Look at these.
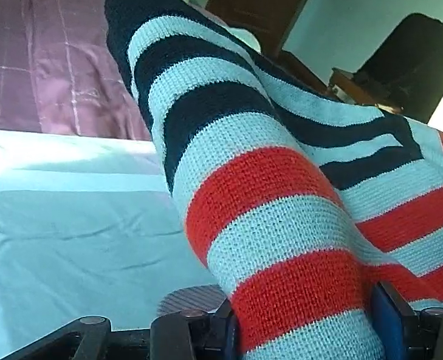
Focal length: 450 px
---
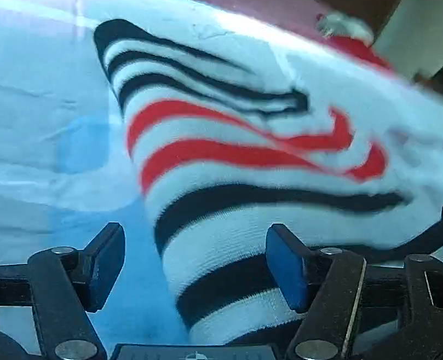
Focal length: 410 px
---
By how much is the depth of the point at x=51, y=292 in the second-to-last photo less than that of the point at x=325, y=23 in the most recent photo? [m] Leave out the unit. 1.383
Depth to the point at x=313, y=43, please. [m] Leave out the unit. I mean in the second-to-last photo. 3.812
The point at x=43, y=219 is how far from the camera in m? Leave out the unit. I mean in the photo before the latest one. 0.402
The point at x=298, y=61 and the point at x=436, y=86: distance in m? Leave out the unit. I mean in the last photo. 2.689
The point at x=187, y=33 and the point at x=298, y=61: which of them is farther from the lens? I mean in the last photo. point at x=298, y=61
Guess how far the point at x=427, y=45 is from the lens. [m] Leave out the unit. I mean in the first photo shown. 2.749
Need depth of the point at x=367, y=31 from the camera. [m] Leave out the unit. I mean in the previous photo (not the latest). 3.315
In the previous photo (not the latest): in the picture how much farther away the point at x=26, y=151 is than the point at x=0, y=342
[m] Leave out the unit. 0.196
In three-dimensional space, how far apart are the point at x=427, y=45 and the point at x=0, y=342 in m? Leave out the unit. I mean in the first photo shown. 3.076
